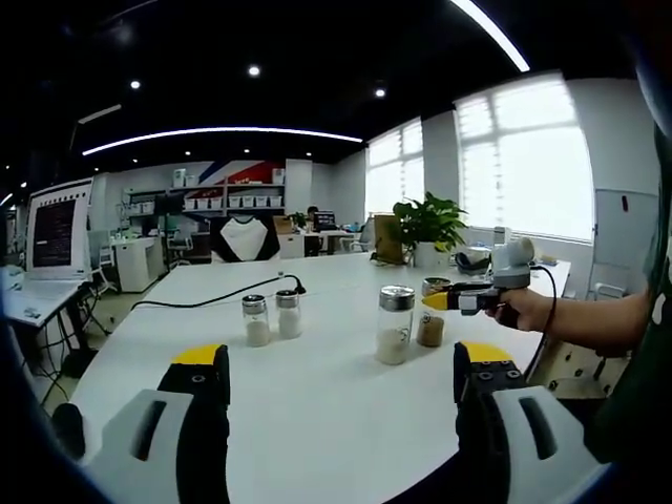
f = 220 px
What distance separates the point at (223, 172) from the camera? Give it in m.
4.613 m

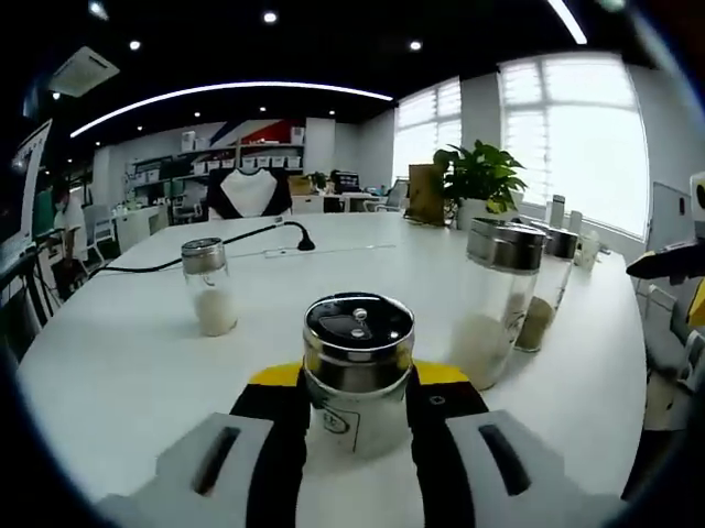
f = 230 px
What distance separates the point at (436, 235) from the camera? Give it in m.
0.688 m

